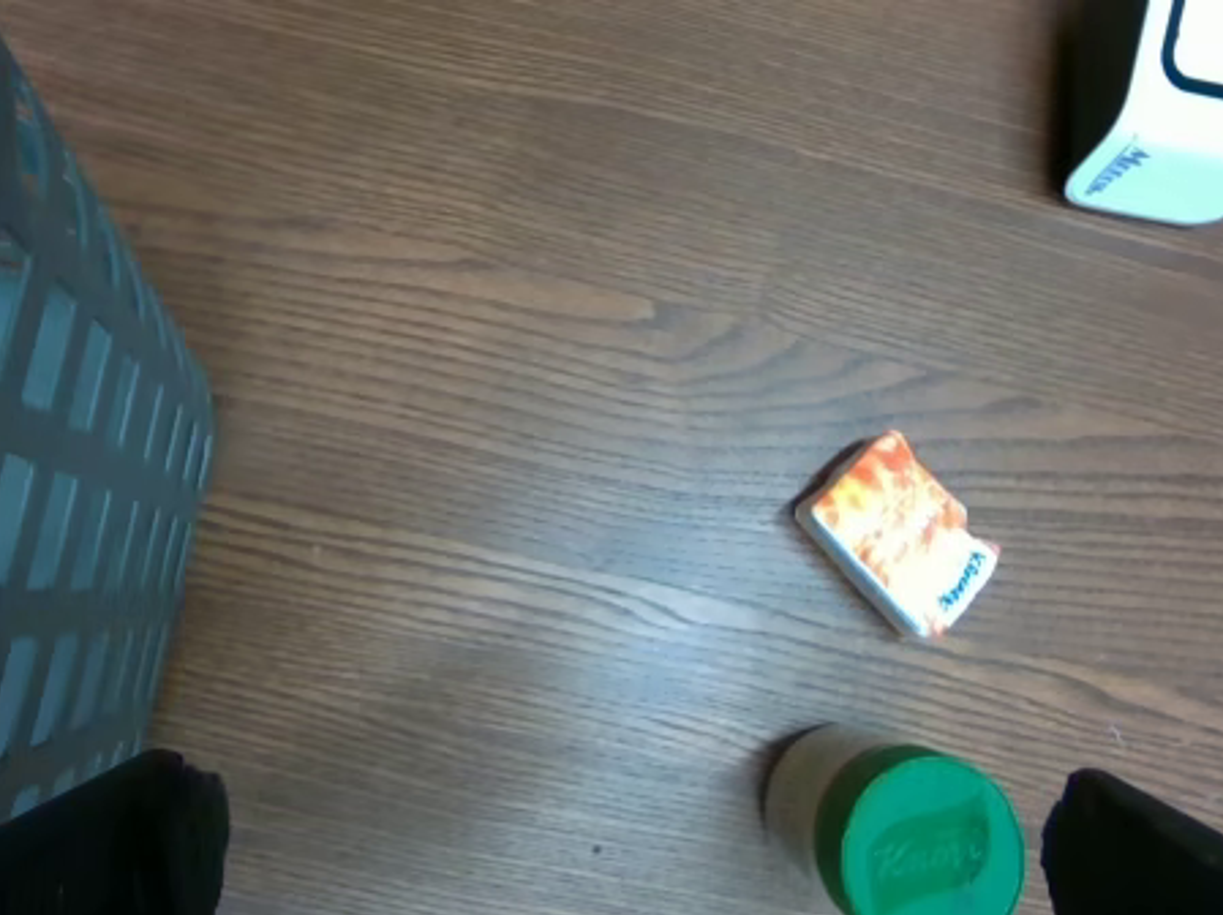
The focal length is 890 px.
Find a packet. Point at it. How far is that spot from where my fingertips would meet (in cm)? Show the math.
Where the fingertips would meet: pixel (615, 805), depth: about 9.5 cm
Packet: pixel (883, 518), depth: about 36.4 cm
Ahead = object depth - fingertip depth = 36.4 - 9.5 = 26.9 cm
Right of the fingertips: about 10.7 cm
Down from the fingertips: about -2.3 cm
Straight-line distance = sqrt(ahead^2 + right^2 + down^2) = sqrt(26.9^2 + 10.7^2 + (-2.3)^2) = 29.0 cm
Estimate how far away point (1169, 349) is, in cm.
42.8
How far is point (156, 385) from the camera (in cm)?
25.4
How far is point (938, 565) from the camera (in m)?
0.36
